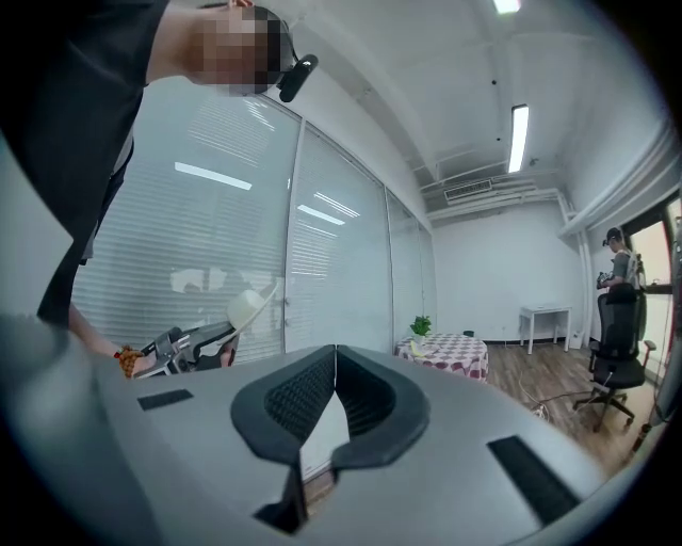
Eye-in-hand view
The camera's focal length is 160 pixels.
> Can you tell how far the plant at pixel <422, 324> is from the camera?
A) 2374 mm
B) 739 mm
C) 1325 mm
C
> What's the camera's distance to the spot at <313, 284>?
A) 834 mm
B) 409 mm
A
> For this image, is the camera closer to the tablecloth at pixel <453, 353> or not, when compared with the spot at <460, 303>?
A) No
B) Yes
B
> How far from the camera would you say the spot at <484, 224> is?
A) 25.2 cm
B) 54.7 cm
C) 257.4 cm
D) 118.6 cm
C
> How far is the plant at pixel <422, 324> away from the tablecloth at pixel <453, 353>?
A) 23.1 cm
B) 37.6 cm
B
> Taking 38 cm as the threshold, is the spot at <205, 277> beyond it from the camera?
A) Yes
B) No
A
